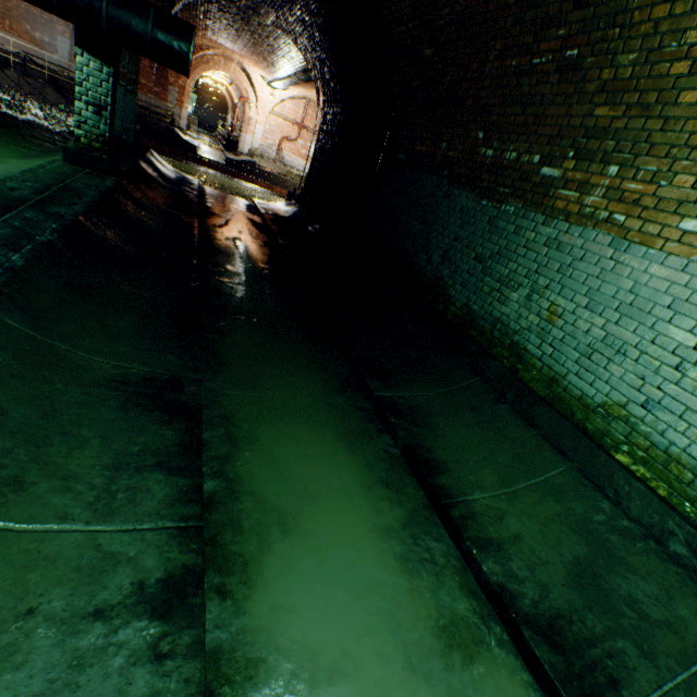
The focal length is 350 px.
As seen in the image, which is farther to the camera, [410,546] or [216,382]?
[216,382]

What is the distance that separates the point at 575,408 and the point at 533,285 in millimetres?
1361

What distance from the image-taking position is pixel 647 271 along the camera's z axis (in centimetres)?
289

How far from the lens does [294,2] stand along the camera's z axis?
8273 mm

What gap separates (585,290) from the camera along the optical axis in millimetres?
3305

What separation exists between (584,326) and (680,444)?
1.18 meters

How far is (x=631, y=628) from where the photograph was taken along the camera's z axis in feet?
6.91

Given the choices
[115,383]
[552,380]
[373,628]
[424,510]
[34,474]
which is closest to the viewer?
[34,474]

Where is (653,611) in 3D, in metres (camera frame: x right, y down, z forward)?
(1.91, 1.64, 2.18)

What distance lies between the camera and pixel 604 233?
321cm

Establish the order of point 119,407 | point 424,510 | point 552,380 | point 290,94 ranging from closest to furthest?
point 119,407 → point 424,510 → point 552,380 → point 290,94

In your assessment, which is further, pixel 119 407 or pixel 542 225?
pixel 542 225

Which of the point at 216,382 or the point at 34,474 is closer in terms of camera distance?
the point at 34,474

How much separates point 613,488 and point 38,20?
2839 cm

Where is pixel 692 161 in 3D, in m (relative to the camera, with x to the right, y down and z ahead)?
(2.65, -1.44, 2.69)

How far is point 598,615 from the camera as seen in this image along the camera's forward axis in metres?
2.14

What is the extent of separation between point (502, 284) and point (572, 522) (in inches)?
101

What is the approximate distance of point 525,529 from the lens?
256 cm

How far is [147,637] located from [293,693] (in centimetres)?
65

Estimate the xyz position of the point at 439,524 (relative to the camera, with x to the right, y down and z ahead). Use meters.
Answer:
(0.66, 1.28, 2.54)

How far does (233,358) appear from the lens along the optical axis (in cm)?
337

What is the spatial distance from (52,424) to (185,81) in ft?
83.2

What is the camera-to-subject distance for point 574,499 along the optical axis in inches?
110
